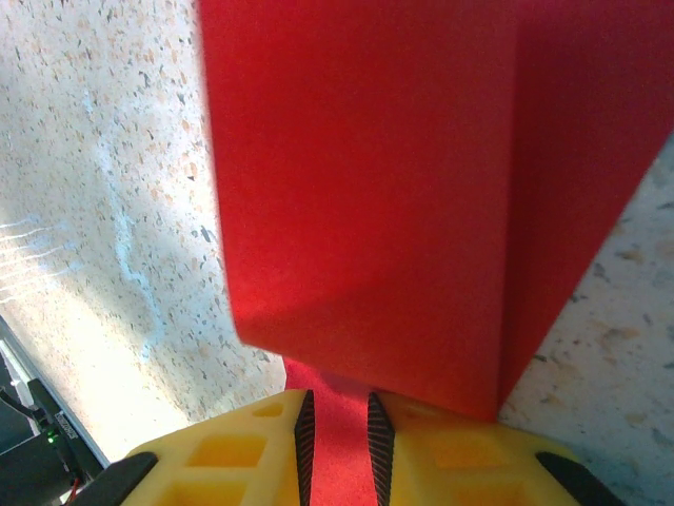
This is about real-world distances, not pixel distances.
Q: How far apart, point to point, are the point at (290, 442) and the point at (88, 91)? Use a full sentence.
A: The vector from the point at (290, 442) to the point at (88, 91) has a length of 13.7 centimetres.
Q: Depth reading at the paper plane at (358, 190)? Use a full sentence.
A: Seen from the camera, the paper plane at (358, 190) lies at a depth of 8.2 centimetres.
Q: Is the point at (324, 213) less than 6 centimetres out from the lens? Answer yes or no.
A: no
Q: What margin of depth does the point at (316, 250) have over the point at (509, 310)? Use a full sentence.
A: The difference in camera distance, the point at (316, 250) minus the point at (509, 310), is 2.8 centimetres.
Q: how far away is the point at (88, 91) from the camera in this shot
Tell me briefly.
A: The scene depth at the point at (88, 91) is 13.9 centimetres.
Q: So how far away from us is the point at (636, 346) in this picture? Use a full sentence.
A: The point at (636, 346) lies at roughly 5.4 centimetres from the camera.
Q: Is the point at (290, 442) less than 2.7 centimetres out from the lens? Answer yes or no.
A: no
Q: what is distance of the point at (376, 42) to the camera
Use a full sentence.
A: From where the picture was taken, the point at (376, 42) is about 7.1 centimetres away.
